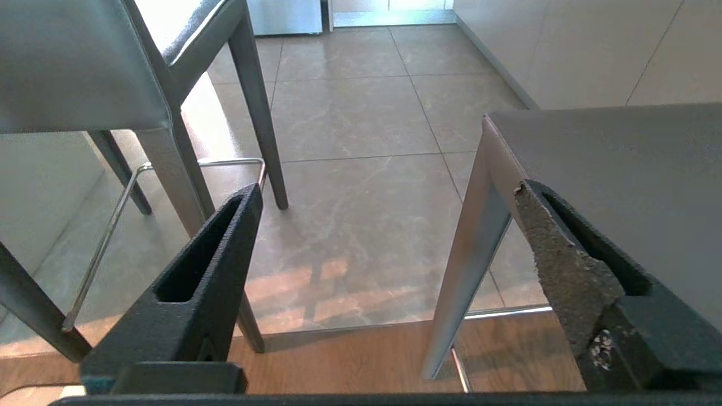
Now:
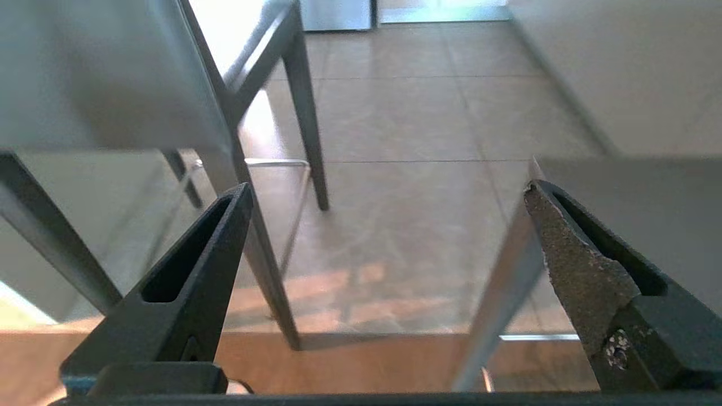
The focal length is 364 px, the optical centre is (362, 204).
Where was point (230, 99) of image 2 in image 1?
[168, 68]
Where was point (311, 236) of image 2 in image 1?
[270, 236]
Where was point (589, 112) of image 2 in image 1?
[535, 104]
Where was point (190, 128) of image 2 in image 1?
[124, 100]
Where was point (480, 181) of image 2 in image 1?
[438, 173]
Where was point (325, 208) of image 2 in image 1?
[283, 207]
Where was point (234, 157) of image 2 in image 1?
[177, 134]
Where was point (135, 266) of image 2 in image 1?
[75, 280]
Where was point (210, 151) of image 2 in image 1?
[147, 129]
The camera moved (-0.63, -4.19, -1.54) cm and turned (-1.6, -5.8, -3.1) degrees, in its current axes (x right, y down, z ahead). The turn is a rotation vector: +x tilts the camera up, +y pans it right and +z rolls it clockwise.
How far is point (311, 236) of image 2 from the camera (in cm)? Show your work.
In image 1: (270, 236)
Lens distortion: small
Corrected for the turn = (270, 236) rotated by (1.6, 5.8, 3.1) degrees = (307, 221)
Disparity in y = 221 - 236 = -15 px
Pixels from centre = 221 - 204 = 17 px
Depth = (focal length * move down - pixels from centre * move ahead) / disparity = (364 * (-4.19) - 17 * (-1.54)) / (-15) = (-1525.16 - (-26.18)) / (-15) = -1498.98 / (-15) = 99.9 cm
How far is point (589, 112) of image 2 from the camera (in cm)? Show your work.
In image 1: (535, 104)
Lens distortion: small
Corrected for the turn = (535, 104) rotated by (1.6, 5.8, 3.1) degrees = (590, 98)
Disparity in y = 98 - 112 = -14 px
Pixels from centre = 98 - 204 = -106 px
Depth = (focal length * move down - pixels from centre * move ahead) / disparity = (364 * (-4.19) - (-106) * (-1.54)) / (-14) = (-1525.16 - 163.24) / (-14) = -1688.4 / (-14) = 120.6 cm
